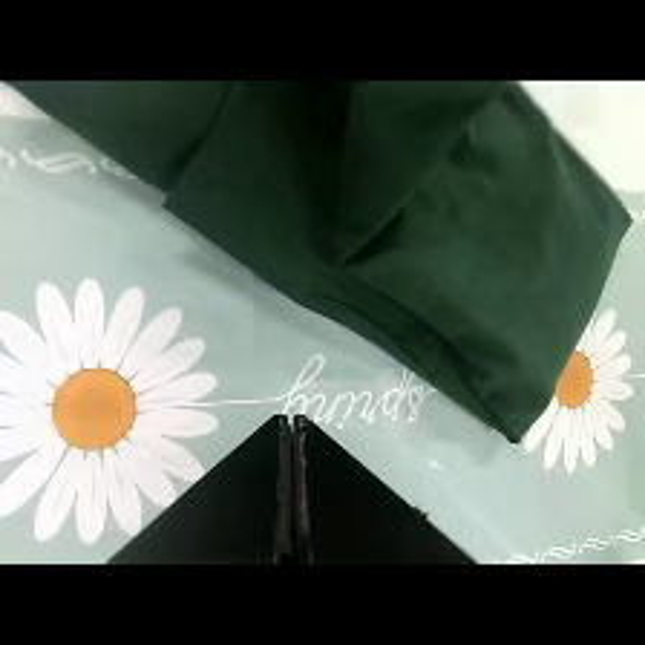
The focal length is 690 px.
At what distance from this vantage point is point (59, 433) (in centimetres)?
31.0

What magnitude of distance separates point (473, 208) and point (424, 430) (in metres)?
0.134

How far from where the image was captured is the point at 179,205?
1.106 ft

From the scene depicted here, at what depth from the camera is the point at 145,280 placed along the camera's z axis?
1.085 ft

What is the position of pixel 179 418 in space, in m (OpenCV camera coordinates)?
(-0.059, 0.042, 0.337)

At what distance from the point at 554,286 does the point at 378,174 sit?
145 mm

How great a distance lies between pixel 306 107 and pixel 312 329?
11.8 centimetres

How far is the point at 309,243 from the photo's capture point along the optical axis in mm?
366

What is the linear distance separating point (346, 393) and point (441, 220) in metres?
0.113

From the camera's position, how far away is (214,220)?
0.344 m

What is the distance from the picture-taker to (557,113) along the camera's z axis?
460 millimetres

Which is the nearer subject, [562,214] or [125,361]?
[125,361]

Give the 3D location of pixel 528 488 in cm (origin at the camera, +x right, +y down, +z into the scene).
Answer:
(14.6, 9.9, 44.3)

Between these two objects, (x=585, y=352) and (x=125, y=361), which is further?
(x=585, y=352)

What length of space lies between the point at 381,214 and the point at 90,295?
155 mm

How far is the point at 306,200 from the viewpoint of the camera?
0.365 m

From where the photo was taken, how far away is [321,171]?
370 mm

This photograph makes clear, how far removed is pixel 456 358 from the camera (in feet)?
1.309

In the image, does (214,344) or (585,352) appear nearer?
(214,344)

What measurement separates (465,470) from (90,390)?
228 mm

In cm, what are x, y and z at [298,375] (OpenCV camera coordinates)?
(-0.1, 2.2, 36.7)
